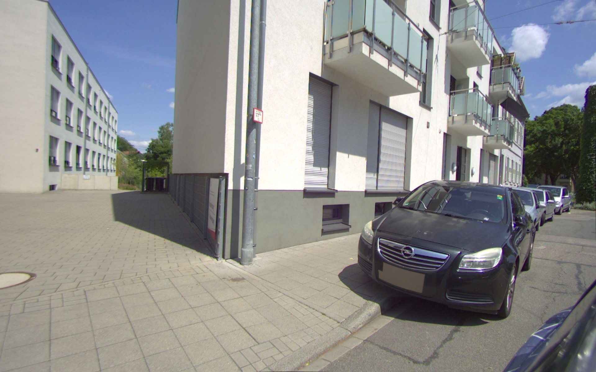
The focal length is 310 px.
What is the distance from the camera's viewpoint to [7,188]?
57.1ft

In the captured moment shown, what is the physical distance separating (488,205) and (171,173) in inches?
645

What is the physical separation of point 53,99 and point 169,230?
19.0 metres

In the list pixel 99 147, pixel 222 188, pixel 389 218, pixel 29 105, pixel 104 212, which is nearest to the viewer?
pixel 389 218

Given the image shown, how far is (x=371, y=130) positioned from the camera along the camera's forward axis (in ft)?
28.3

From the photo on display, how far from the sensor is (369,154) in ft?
28.1

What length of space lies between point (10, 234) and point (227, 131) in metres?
5.13

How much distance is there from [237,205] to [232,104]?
5.21ft

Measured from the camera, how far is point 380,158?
9.09 metres

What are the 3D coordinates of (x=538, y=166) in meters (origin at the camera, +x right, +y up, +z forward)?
(36.54, 2.29, 46.07)

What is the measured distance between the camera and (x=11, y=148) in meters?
17.4

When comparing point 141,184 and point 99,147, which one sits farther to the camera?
point 99,147

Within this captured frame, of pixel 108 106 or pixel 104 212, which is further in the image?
pixel 108 106

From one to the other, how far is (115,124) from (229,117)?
178 ft

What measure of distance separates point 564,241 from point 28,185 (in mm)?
24658

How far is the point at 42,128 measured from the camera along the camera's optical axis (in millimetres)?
17986

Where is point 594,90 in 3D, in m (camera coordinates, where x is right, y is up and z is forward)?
(21.44, 6.35, 22.00)

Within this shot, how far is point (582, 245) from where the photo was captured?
784 centimetres

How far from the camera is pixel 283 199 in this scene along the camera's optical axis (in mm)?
5915

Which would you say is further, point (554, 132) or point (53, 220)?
point (554, 132)

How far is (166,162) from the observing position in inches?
862

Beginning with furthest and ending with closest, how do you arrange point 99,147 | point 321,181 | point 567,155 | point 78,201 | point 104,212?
point 567,155 → point 99,147 → point 78,201 → point 104,212 → point 321,181

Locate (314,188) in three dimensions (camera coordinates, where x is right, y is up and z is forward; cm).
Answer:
(45, -13, 681)
